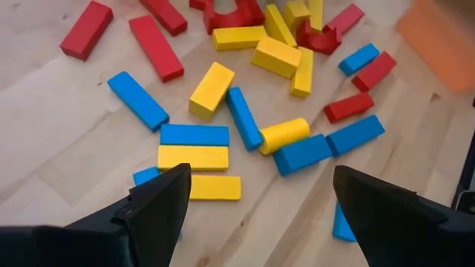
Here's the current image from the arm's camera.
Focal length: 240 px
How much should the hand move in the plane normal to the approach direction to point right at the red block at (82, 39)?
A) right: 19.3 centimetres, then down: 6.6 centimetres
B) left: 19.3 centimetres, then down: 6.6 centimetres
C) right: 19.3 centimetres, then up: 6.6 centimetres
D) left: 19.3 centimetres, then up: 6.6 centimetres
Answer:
D) left: 19.3 centimetres, then up: 6.6 centimetres
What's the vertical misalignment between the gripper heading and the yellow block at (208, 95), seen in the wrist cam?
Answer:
Up: 0.5 centimetres.
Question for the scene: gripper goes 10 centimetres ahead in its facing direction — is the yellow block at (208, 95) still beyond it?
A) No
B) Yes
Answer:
B) Yes
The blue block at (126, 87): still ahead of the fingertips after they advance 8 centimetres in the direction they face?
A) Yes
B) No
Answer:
A) Yes
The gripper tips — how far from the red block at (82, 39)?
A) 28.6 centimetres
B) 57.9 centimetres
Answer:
A) 28.6 centimetres
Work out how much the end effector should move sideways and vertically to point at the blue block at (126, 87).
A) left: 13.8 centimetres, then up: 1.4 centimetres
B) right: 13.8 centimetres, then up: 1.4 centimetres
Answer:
A) left: 13.8 centimetres, then up: 1.4 centimetres
